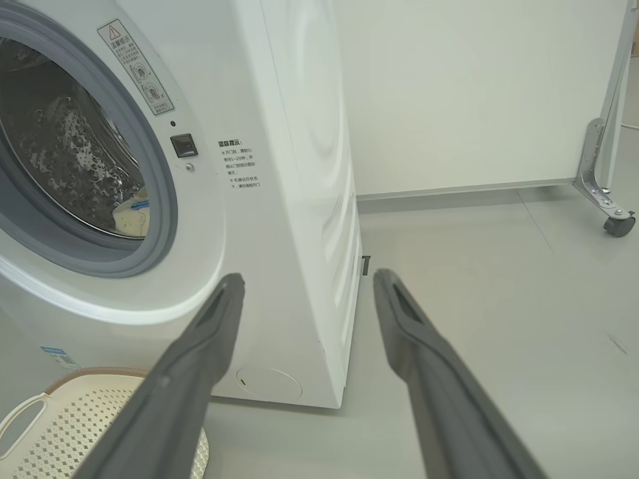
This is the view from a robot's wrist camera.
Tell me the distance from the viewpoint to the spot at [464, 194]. 1079 mm
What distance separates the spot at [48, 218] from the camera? 479 mm
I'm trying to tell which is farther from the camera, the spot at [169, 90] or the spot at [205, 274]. the spot at [205, 274]
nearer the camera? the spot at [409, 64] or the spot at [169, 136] the spot at [169, 136]
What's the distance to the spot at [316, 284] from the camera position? 406 mm
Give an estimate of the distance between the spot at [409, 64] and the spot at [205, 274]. 693 mm
